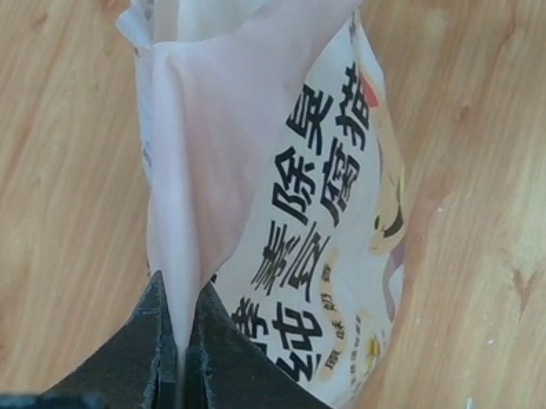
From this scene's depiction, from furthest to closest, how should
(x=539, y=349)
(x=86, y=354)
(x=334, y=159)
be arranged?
(x=86, y=354) > (x=539, y=349) > (x=334, y=159)

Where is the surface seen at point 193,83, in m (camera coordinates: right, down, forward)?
(-0.017, -0.025, 0.123)

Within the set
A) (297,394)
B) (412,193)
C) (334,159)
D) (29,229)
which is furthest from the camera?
(29,229)

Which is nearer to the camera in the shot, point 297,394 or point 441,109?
point 297,394

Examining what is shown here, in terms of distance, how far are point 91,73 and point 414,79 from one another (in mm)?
249

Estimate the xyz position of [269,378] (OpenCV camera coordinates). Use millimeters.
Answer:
(-1, 25, 86)

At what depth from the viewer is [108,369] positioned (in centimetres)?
8.4

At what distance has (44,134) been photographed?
18.58 inches

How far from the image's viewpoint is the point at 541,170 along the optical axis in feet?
1.235

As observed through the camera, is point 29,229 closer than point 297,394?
No

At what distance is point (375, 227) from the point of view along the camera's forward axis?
10.53 inches

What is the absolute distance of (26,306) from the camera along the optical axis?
1.439ft

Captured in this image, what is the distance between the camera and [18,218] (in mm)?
459

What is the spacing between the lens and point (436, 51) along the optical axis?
0.409m

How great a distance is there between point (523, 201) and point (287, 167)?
9.11 inches

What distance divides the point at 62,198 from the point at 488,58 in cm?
31.7

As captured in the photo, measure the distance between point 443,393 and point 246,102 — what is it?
28.2 centimetres

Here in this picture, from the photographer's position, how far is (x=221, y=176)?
12.7 centimetres

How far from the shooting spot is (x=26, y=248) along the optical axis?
45.0 centimetres

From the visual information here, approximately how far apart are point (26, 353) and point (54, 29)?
0.894 feet

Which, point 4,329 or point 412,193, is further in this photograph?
point 4,329

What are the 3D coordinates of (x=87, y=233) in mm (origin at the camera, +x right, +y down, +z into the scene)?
(-142, 22, 441)

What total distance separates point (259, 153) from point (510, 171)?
0.934ft
